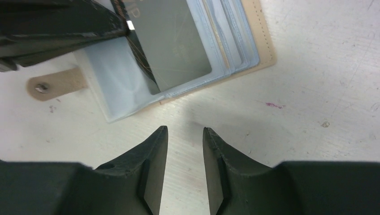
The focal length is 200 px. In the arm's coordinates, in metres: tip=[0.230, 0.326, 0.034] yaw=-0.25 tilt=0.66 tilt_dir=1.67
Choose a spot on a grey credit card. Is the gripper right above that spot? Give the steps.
Grey credit card: pixel (174, 45)
Where the gripper would land: (193, 118)
Gap right in the image ≈ -0.014 m
Gap up in the image ≈ 0.064 m
Image right, in the arm's axes = (cos(yaw), sin(yaw)) = (cos(-0.25), sin(-0.25)) = (0.969, -0.247)
Image up, in the arm's axes = (-sin(yaw), cos(yaw)) = (0.247, 0.969)
Move = gap right · image right + gap up · image up = -0.014 · (0.969, -0.247) + 0.064 · (0.247, 0.969) = (0.002, 0.065) m
Target = tip + move = (0.230, 0.326) + (0.002, 0.065) = (0.232, 0.391) m
Distance to move = √(0.002² + 0.065²) = 0.065 m
Lined up (within 0.02 m)? 0.065 ≥ 0.02, so no
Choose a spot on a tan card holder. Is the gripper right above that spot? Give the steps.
Tan card holder: pixel (264, 51)
Where the gripper would land: (193, 118)
Gap right in the image ≈ 0.056 m
Gap up in the image ≈ 0.060 m
Image right, in the arm's axes = (cos(yaw), sin(yaw)) = (cos(-0.25), sin(-0.25)) = (0.969, -0.247)
Image up, in the arm's axes = (-sin(yaw), cos(yaw)) = (0.247, 0.969)
Move = gap right · image right + gap up · image up = 0.056 · (0.969, -0.247) + 0.060 · (0.247, 0.969) = (0.069, 0.044) m
Target = tip + move = (0.230, 0.326) + (0.069, 0.044) = (0.299, 0.370) m
Distance to move = √(0.069² + 0.044²) = 0.082 m
Lined up (within 0.02 m)? 0.082 ≥ 0.02, so no
